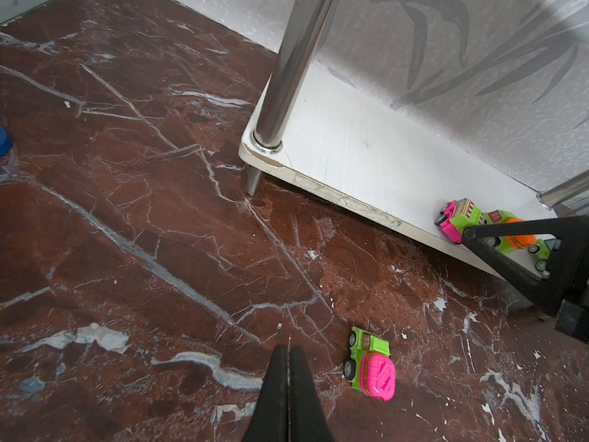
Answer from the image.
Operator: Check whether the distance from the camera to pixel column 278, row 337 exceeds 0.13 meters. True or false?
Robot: true
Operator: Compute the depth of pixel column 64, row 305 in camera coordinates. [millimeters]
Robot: It's roughly 167 millimeters from the lens.
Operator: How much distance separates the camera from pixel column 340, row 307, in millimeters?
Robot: 249 millimeters.
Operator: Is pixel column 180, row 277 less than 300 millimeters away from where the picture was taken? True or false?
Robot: true
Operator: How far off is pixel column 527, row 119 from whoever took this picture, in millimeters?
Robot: The depth is 534 millimeters.
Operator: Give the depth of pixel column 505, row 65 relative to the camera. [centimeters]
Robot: Estimated at 46.4 centimeters.
